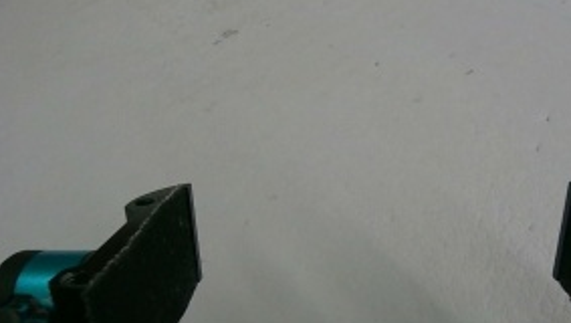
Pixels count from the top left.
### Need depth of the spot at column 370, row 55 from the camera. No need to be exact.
Approximately 0.22 metres.

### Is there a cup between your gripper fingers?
No, there is no cup between my gripper fingers.

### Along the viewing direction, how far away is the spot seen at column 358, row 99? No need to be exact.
Approximately 0.20 metres.

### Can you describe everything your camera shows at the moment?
I see a plain, pale grey surface with a few small dark marks and specks on it. Black gripper fingers show at the lower left and the right edge, with a shiny teal part beside the left one. A soft shadow falls across the lower part of the surface.

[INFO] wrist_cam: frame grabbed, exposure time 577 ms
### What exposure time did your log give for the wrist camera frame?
The log gave an exposure time of 577 ms.

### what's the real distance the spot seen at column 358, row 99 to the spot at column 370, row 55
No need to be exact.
Approximately 0.03 metres.

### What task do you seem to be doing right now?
No particular task is clear, as my open gripper is just facing a bare pale surface.

